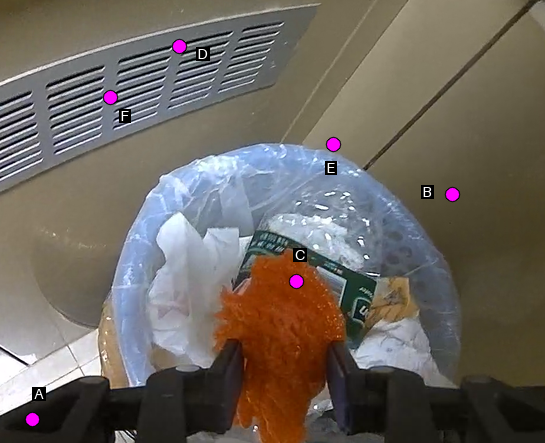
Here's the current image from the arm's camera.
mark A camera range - 2.9 inches.
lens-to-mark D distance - 8.3 inches.
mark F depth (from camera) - 8.4 inches.
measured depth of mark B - 13.6 inches.
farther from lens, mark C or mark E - Mark E.
